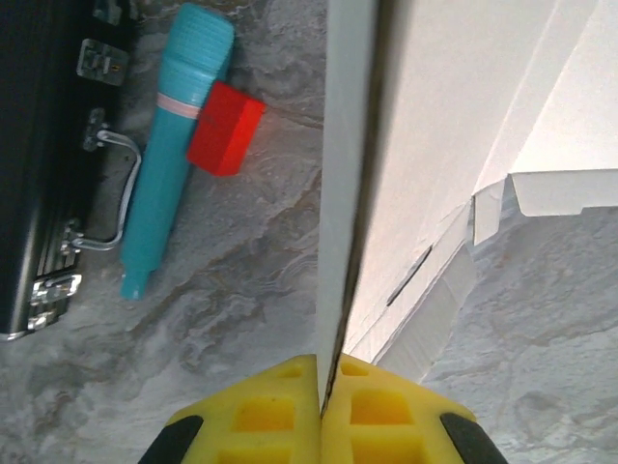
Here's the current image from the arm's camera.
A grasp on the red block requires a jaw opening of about 3.9 cm.
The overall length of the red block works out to 6.0 cm.
